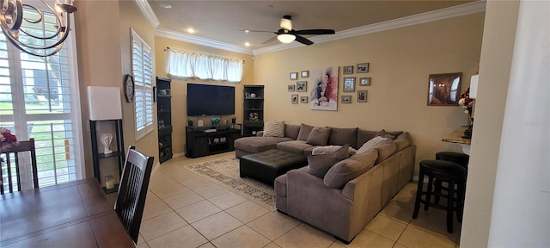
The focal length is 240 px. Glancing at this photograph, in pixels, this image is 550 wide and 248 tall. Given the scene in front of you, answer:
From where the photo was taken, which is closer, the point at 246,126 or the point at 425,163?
the point at 425,163

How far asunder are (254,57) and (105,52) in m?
4.54

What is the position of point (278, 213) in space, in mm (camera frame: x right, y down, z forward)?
(47, 1081, 2867)

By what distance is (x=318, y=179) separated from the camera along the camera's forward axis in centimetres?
246

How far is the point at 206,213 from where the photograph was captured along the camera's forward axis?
284 cm

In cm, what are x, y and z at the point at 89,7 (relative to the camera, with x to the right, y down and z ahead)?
(-192, -121, 245)

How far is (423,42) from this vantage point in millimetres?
3891

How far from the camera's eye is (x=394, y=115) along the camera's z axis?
4262 mm

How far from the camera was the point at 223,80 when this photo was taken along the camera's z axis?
614 cm

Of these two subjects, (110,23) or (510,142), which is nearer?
(510,142)

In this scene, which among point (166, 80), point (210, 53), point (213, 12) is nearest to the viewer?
point (213, 12)

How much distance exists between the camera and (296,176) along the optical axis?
263 centimetres

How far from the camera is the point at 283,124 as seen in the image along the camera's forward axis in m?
5.87

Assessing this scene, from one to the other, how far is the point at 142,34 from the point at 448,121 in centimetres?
500

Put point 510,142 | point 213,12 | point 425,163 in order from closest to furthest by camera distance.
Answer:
point 510,142, point 425,163, point 213,12

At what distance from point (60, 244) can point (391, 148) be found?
3.24 meters

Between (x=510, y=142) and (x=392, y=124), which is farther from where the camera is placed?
(x=392, y=124)

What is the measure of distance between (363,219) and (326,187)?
563 millimetres

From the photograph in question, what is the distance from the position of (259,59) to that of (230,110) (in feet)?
5.51

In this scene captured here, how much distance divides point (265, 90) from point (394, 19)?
3575 mm

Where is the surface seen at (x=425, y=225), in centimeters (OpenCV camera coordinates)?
(169, 113, 264)

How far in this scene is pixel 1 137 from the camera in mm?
1383

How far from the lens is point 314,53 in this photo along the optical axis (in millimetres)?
5344
